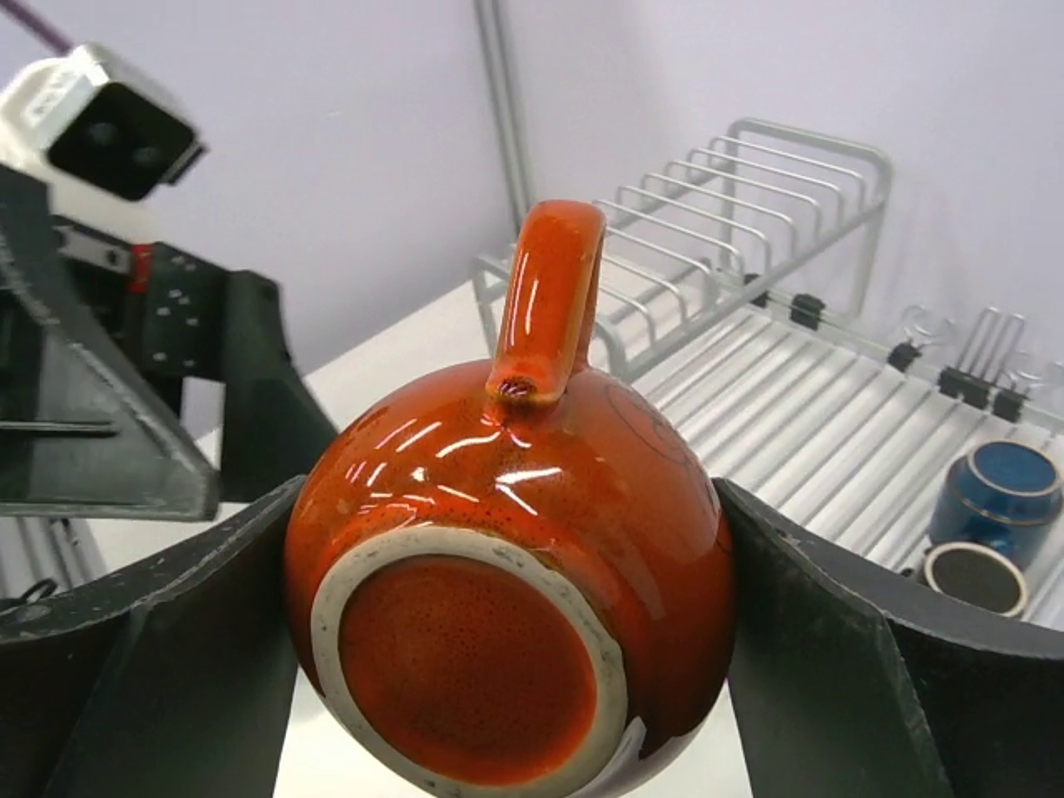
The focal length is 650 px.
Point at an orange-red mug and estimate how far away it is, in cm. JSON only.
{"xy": [507, 547], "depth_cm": 8.7}
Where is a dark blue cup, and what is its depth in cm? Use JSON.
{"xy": [1003, 497], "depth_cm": 40.2}
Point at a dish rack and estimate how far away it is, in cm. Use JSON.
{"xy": [840, 424], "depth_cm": 61.6}
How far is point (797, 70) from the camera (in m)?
0.570
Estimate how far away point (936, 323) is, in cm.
59.6
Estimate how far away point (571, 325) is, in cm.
9.8
